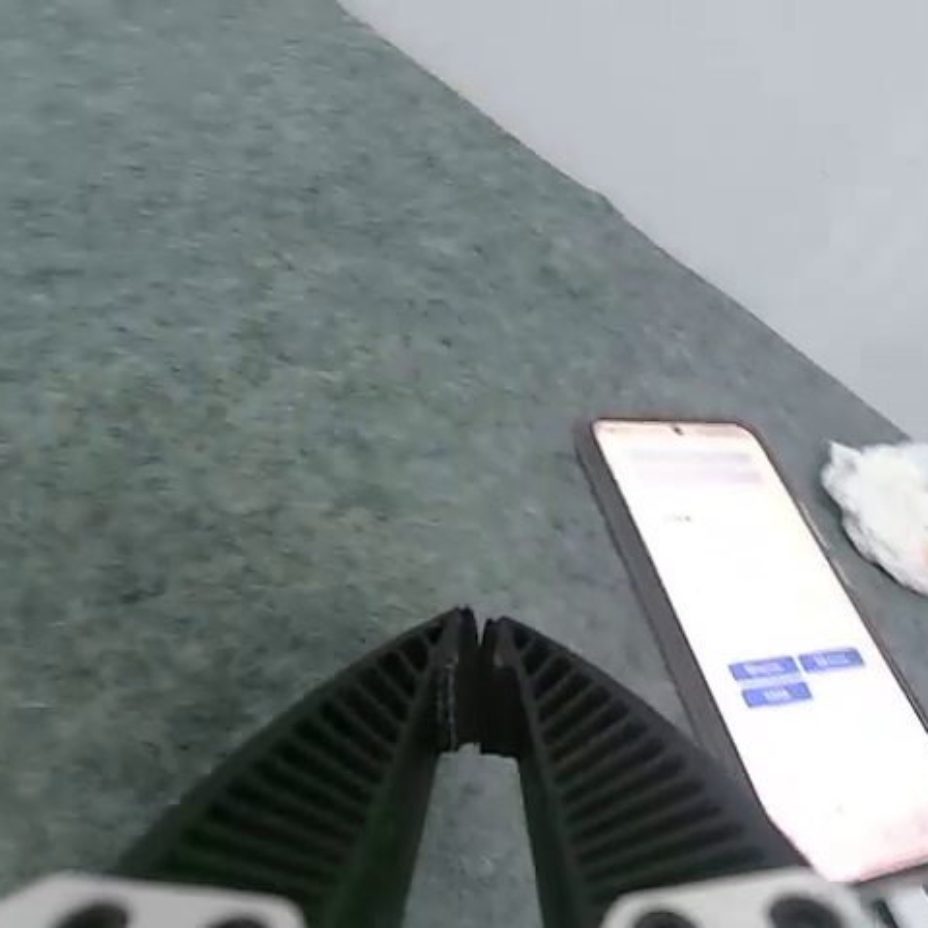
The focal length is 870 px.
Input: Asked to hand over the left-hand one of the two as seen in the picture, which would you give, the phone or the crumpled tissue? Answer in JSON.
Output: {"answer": "the phone"}
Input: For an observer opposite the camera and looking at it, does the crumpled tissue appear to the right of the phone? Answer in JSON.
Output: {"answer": "no"}
